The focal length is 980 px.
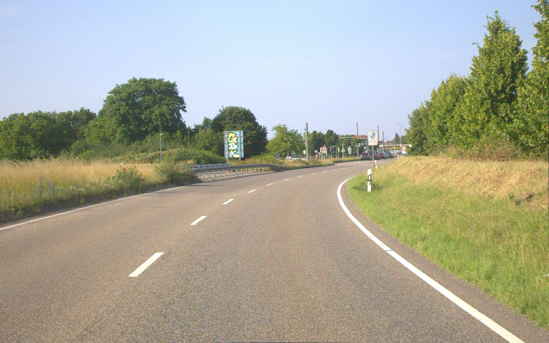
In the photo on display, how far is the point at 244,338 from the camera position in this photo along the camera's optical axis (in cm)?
819

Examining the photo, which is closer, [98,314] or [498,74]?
[98,314]

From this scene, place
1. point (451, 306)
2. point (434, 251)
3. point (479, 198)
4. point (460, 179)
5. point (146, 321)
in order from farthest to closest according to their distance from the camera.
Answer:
1. point (460, 179)
2. point (479, 198)
3. point (434, 251)
4. point (451, 306)
5. point (146, 321)

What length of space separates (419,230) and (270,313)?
851 cm

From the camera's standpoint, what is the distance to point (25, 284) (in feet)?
36.6

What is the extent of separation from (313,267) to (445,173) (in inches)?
609

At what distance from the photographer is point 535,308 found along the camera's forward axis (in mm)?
9365

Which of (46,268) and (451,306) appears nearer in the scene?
(451,306)

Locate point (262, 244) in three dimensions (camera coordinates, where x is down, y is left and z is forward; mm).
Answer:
(1292, 183, 16671)

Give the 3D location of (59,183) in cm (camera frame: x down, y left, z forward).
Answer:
(41, 567, 2611)

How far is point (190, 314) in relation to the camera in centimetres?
936

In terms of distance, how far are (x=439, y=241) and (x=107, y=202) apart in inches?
601

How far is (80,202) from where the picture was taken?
27.7m

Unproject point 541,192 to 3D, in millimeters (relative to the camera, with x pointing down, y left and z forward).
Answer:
(408, -4555, 16617)

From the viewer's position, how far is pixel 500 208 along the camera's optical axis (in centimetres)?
1684

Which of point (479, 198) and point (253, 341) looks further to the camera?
point (479, 198)

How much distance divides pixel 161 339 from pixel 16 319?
164cm

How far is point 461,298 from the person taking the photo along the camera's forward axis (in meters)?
10.6

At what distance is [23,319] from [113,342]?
1535mm

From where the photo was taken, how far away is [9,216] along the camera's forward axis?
2133 cm

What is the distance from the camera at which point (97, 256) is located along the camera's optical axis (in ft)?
47.4

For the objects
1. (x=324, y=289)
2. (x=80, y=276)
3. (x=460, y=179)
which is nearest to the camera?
(x=324, y=289)

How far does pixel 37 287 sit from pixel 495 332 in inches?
206
